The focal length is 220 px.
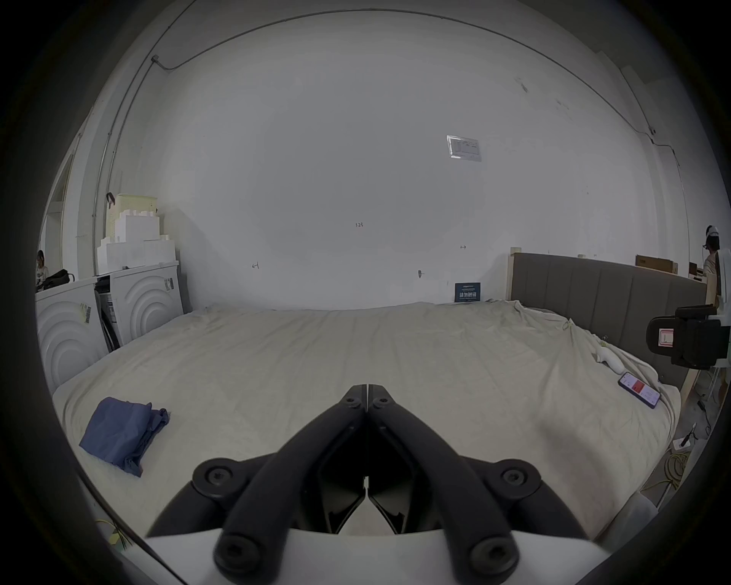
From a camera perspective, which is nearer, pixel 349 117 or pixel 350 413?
pixel 350 413

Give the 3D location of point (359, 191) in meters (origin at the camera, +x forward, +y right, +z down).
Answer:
(1.112, -0.037, -0.566)

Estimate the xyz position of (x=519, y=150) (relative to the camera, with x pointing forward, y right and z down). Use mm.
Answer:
(1017, 1057, -986)

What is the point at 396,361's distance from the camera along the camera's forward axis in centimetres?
58.5

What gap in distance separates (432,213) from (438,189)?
0.15 meters

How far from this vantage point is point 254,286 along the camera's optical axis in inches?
47.94

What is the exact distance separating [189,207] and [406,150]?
1497mm

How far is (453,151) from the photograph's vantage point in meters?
1.05

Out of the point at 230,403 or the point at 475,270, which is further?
the point at 475,270

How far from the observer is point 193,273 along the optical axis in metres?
1.20

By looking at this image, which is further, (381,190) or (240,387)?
(381,190)

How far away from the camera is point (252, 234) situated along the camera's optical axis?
1.16 metres

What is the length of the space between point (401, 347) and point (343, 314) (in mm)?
457

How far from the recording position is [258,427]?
328 millimetres

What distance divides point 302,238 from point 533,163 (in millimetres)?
1651

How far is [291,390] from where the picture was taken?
0.45 meters

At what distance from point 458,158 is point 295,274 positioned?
120.4 cm

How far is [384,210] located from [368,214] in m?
0.09

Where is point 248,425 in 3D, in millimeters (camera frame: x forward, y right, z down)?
(329, -228, 256)

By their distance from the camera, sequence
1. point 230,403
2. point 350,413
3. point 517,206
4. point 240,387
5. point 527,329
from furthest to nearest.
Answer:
point 517,206
point 527,329
point 240,387
point 230,403
point 350,413

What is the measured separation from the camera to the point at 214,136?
100.3 centimetres

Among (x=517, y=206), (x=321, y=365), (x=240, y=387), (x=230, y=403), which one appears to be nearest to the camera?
(x=230, y=403)

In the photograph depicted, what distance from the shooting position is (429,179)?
3.588 ft
